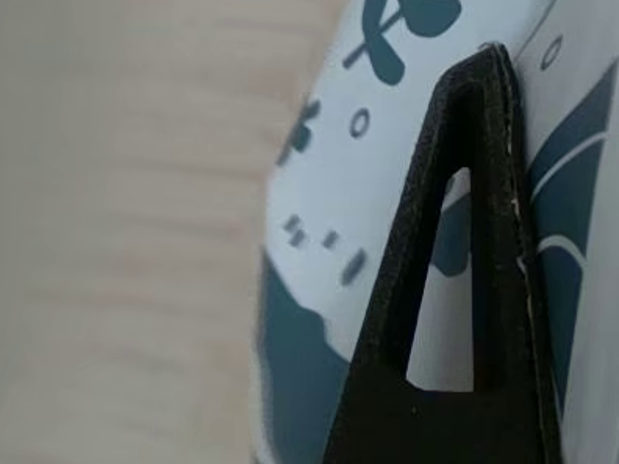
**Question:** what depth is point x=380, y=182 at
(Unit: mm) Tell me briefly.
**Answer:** Point x=380, y=182 is at a depth of 153 mm.

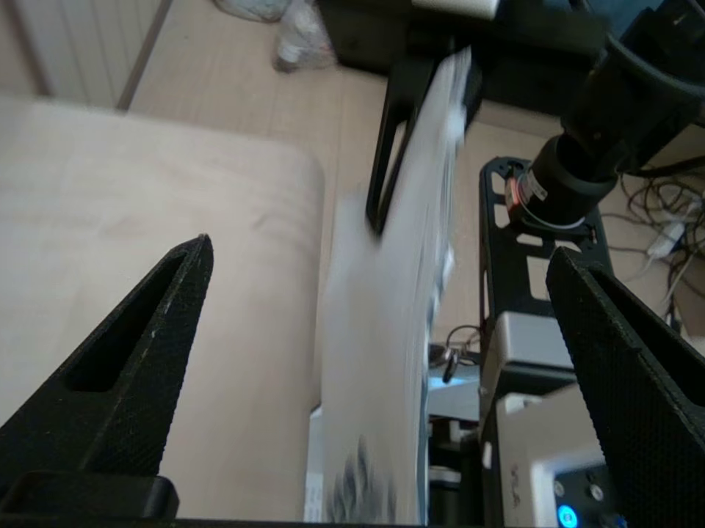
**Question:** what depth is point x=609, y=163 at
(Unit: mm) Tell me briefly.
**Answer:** Point x=609, y=163 is at a depth of 450 mm.

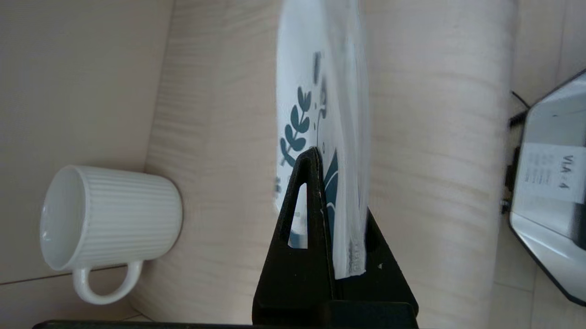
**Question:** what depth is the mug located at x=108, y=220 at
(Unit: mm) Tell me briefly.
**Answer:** The mug located at x=108, y=220 is at a depth of 250 mm.

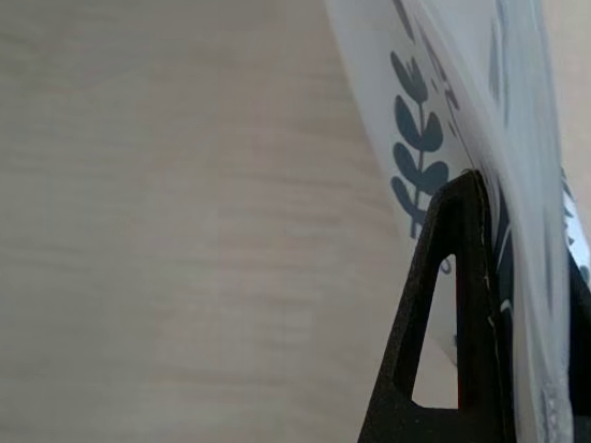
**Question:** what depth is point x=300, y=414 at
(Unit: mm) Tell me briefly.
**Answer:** Point x=300, y=414 is at a depth of 214 mm.

